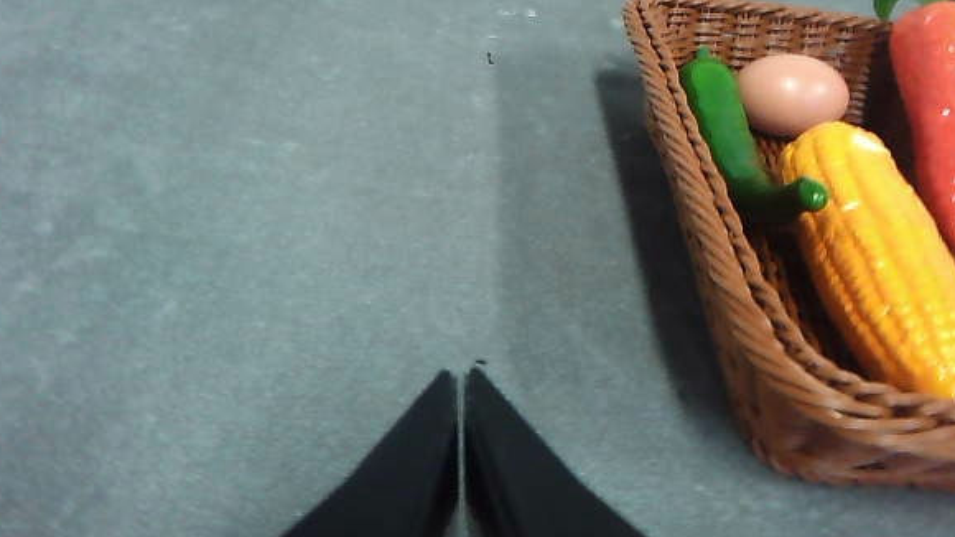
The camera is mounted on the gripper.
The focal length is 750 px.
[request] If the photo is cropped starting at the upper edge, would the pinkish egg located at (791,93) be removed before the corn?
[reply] yes
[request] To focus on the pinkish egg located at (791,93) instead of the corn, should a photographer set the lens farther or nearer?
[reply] farther
